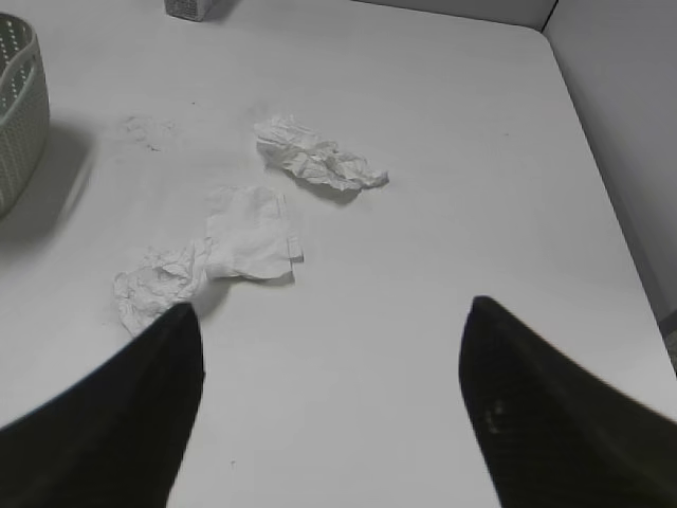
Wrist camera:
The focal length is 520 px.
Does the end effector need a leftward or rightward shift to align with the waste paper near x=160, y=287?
Left
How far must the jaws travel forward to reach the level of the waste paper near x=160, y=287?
Around 20 centimeters
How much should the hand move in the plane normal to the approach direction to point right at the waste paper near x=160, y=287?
Left: 11 centimeters, down: 10 centimeters
